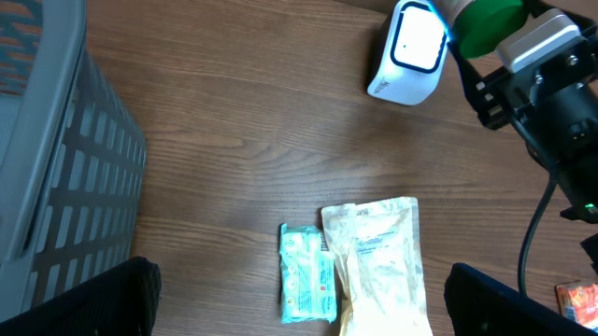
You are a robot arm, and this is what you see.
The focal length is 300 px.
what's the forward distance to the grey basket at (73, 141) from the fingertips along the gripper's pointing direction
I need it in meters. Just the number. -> 0.101
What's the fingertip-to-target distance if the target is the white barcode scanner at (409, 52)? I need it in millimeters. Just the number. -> 404
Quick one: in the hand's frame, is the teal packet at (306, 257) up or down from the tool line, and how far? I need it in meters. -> down: 0.208
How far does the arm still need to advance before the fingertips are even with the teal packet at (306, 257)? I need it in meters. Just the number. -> 0.237
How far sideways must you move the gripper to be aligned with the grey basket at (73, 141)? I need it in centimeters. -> left: 13.8
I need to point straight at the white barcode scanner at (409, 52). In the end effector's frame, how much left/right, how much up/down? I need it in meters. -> right: 0.150 / up: 0.033
